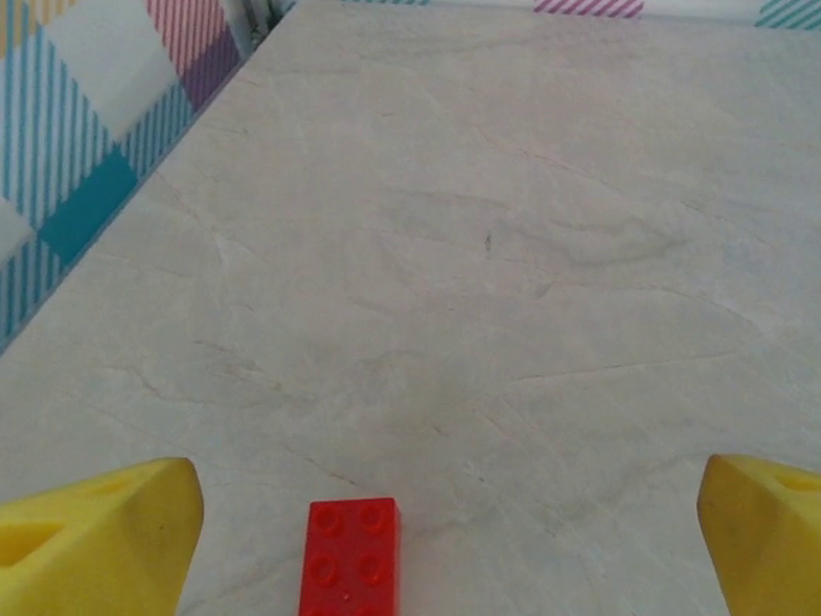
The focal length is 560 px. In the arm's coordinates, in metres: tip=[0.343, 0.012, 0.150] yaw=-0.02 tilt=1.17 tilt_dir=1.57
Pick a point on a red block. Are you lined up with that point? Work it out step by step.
Red block: pixel (350, 567)
Spot straight below the gripper: below the picture
Offset right in the picture: about -0.036 m
Offset up in the picture: about 0.014 m
Picture right, in the arm's axes = (cos(yaw), sin(yaw)) = (cos(-0.02), sin(-0.02)) = (1.000, -0.020)
Picture up, in the arm's axes = (-sin(yaw), cos(yaw)) = (0.020, 1.000)
Move = offset right * picture right + offset up * picture up = -0.036 * (1.000, -0.020) + 0.014 * (0.020, 1.000) = (-0.036, 0.015) m
New position = tip + move = (0.343, 0.012) + (-0.036, 0.015) = (0.307, 0.027) m
Distance to move = sqrt((-0.036)^2 + 0.015^2) = 0.039 m
Lined up (within 0.02 m)? 0.039 >= 0.02, so no
